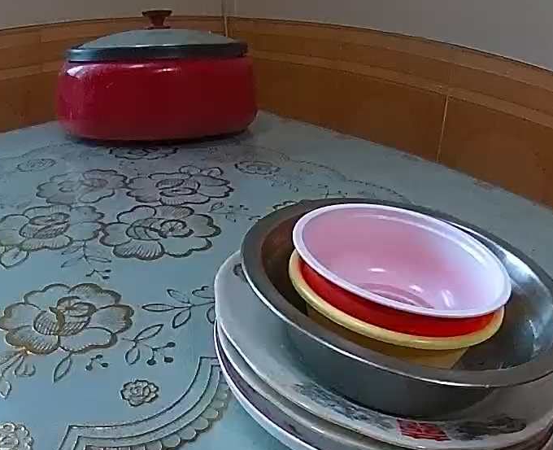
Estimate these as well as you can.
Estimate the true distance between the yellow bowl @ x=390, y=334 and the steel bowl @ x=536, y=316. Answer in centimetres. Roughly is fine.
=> About 10 cm
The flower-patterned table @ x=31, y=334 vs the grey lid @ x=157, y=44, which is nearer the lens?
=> The flower-patterned table
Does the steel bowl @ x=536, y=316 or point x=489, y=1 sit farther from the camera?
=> Point x=489, y=1
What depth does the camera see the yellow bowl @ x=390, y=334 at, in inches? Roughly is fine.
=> About 9 in
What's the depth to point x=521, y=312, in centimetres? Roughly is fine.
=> About 27 cm
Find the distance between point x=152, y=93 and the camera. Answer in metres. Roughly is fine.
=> About 0.70 m
